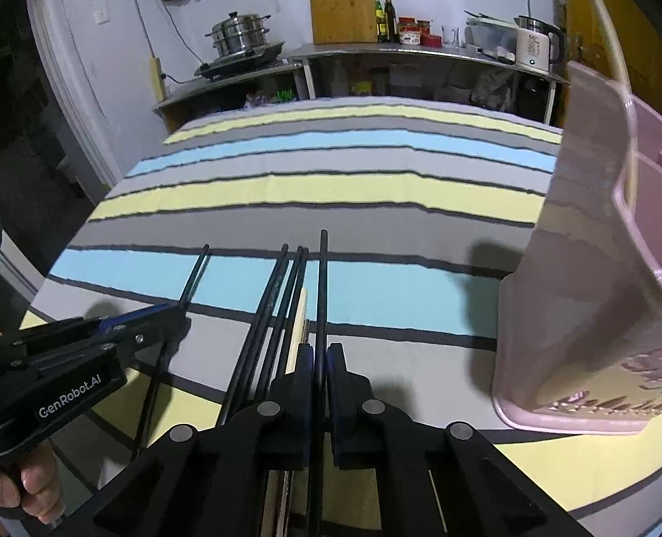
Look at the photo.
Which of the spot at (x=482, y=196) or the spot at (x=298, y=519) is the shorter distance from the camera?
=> spot at (x=298, y=519)
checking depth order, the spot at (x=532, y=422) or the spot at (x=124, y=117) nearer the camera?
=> spot at (x=532, y=422)
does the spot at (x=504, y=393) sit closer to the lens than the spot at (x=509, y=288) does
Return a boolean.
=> True
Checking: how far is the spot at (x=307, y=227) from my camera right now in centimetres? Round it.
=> 21
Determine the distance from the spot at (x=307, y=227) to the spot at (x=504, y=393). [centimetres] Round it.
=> 17
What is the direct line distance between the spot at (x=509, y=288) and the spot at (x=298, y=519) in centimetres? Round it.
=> 17
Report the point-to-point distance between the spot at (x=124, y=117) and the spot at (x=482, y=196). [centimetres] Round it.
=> 134
